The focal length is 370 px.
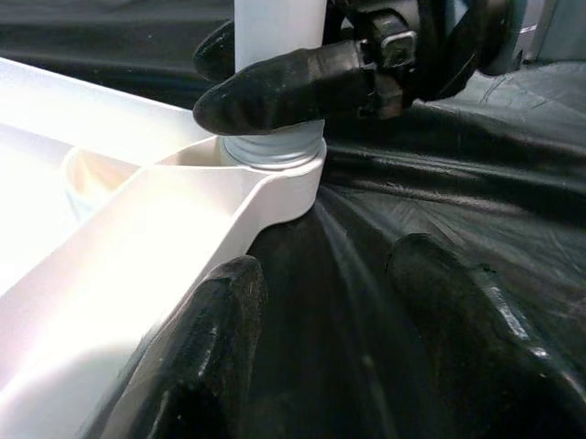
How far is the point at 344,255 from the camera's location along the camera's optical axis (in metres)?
0.18

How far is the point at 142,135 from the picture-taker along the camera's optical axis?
195 mm

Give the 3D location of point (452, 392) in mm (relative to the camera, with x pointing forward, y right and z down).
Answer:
(71, 30, 33)

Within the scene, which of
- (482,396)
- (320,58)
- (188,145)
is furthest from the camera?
(188,145)

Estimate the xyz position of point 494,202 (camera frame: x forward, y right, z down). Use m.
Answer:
(0.216, 0.115, -0.009)

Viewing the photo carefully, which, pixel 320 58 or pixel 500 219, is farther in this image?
pixel 500 219

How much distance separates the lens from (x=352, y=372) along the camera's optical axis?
0.14 m

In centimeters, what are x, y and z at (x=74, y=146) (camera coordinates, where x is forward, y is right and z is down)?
(17.9, -10.7, -3.5)

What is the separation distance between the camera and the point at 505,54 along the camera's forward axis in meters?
0.14

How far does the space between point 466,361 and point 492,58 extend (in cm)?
12.1

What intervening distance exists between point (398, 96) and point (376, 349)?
9.8 centimetres

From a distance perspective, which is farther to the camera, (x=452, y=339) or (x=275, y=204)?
(x=275, y=204)

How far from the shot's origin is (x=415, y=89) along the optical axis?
14.6 cm

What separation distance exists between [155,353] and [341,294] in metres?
0.12

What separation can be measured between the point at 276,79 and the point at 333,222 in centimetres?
9.2

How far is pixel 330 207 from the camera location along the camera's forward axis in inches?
8.21

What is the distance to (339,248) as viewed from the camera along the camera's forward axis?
187mm

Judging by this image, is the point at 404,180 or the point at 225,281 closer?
the point at 225,281

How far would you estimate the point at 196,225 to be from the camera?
175mm

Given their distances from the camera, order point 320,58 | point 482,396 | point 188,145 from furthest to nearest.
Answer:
point 188,145 > point 320,58 > point 482,396

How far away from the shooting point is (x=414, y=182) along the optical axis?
225mm

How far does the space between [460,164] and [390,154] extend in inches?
1.69

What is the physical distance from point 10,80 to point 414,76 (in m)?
0.21
